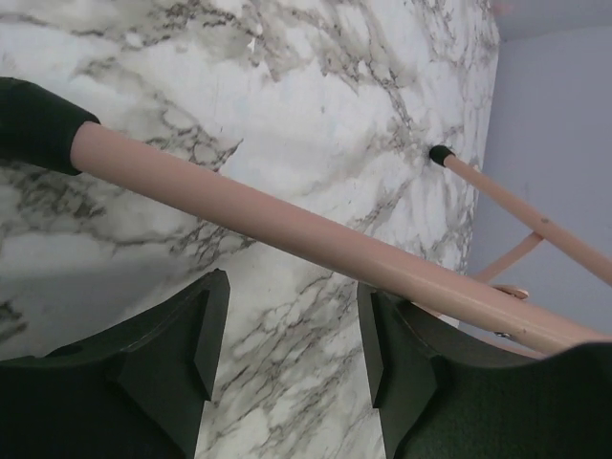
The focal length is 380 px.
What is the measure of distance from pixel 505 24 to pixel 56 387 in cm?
76.0

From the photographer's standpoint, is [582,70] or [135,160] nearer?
[135,160]

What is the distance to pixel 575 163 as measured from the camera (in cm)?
61.0

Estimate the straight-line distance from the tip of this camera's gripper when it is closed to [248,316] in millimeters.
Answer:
61

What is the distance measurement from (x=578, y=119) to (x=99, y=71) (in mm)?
718

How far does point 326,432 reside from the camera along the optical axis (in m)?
0.296

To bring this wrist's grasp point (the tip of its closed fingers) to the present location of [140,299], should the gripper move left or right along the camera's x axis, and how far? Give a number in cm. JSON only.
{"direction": "left", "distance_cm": 5.9}

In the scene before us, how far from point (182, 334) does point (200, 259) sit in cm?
7.4

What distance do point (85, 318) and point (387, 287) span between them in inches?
4.03

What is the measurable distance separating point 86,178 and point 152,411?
0.266 feet

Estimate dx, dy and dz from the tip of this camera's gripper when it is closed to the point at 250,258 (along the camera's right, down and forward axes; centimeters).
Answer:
(-2.4, -0.6, 4.4)

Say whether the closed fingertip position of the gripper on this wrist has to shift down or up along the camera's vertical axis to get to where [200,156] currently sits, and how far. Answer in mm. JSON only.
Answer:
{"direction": "up", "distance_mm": 52}

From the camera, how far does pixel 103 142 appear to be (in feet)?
0.307

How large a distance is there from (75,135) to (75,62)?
0.037 meters

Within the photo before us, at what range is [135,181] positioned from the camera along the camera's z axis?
0.095 m

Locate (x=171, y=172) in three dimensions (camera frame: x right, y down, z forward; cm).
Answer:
(-3.5, -1.6, 9.5)

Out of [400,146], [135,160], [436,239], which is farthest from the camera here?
[436,239]

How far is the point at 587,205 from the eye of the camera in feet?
1.973

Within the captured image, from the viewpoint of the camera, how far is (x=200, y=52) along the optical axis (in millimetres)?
150

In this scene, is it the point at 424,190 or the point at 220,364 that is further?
the point at 424,190

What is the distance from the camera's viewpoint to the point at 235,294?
18.8cm

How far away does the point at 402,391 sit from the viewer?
3.30 inches

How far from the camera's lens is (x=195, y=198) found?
96 mm

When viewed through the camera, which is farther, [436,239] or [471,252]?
[471,252]

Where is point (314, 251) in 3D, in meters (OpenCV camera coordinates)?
(0.001, 0.005, 0.104)

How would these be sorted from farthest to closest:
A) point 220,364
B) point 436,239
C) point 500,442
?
1. point 436,239
2. point 220,364
3. point 500,442

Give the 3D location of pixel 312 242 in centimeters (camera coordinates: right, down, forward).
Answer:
(0.1, 0.2, 10.3)
